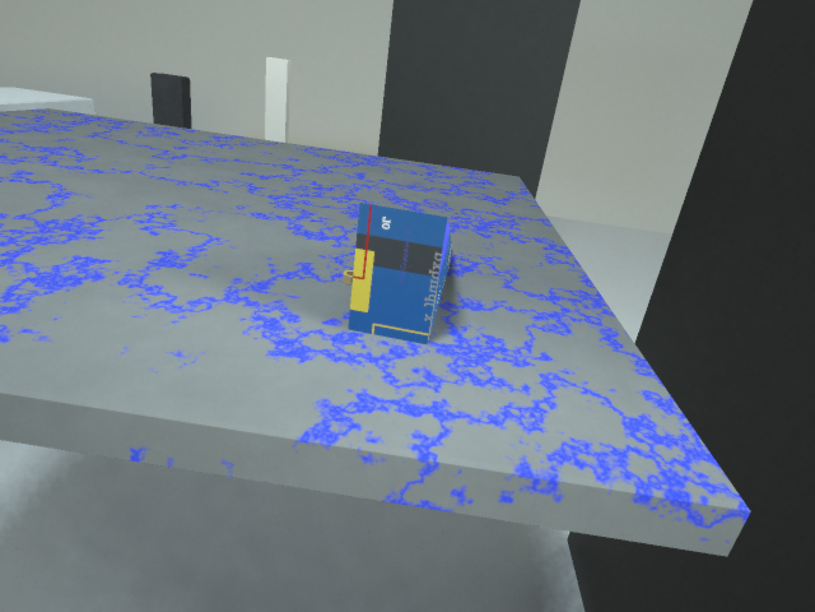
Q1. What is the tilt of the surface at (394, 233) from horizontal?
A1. about 90 deg

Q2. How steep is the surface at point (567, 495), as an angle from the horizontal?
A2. about 90 deg

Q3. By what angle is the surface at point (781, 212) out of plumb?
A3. about 0 deg

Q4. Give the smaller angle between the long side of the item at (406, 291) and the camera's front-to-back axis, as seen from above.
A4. about 6 deg

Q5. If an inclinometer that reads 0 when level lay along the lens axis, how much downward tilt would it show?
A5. about 24 deg

